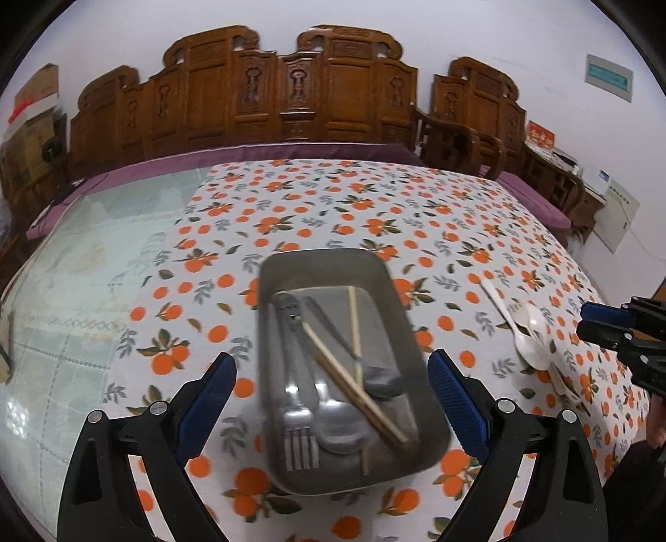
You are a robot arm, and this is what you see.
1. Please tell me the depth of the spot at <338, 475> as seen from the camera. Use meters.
Around 0.155 m.
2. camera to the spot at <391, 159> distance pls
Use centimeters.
Its depth is about 96.7 cm.
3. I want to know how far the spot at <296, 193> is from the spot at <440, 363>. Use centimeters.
It's about 41.4 cm.
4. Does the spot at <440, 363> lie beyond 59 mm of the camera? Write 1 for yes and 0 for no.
1
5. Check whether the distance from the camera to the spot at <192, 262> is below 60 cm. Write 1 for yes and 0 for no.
1
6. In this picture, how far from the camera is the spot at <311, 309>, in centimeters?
It's roughly 26.4 cm from the lens.
